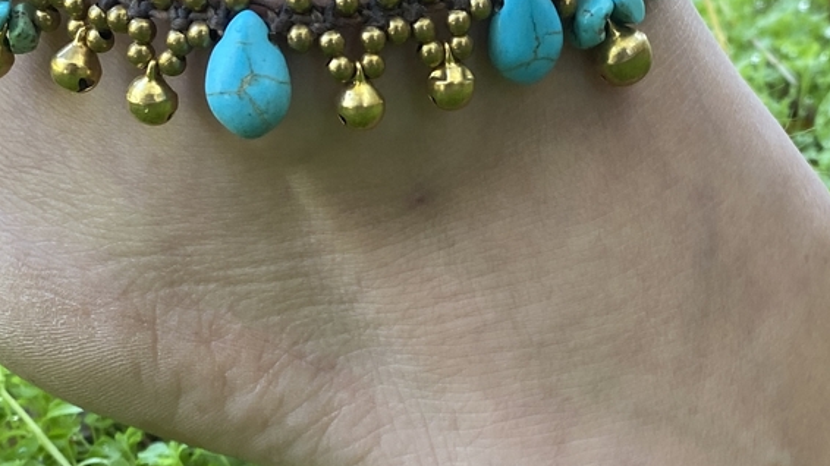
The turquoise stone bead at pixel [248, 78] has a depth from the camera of 22.8 cm.
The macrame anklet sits 23.2 cm from the camera.
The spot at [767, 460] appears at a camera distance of 26.3 cm.
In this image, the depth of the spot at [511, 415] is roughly 25.6 cm.
